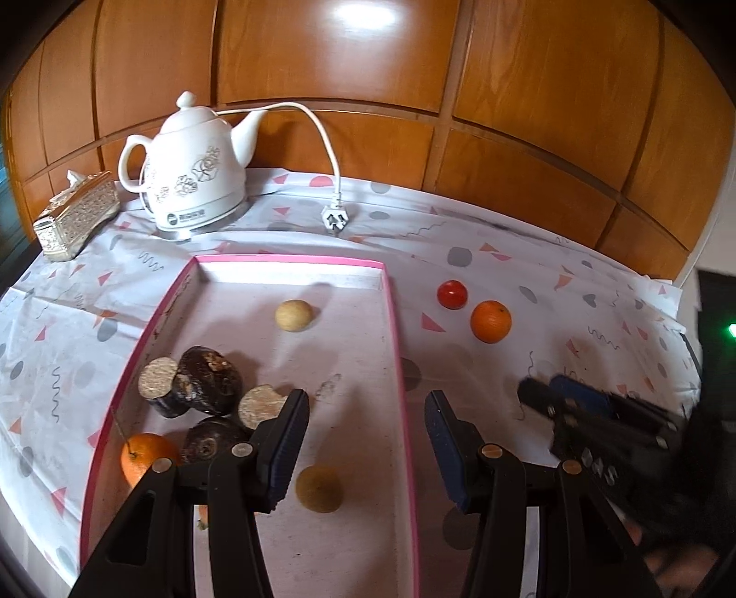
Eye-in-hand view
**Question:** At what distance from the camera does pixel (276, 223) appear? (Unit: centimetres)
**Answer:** 33.9 centimetres.

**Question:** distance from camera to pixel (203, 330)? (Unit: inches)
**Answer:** 8.3 inches.

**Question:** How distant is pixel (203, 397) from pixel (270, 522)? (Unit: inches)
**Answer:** 3.2 inches.

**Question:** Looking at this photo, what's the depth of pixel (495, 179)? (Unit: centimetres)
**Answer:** 39.6 centimetres.

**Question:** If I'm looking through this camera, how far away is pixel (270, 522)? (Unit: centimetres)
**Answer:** 12.4 centimetres.

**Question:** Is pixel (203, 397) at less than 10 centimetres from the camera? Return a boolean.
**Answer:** False

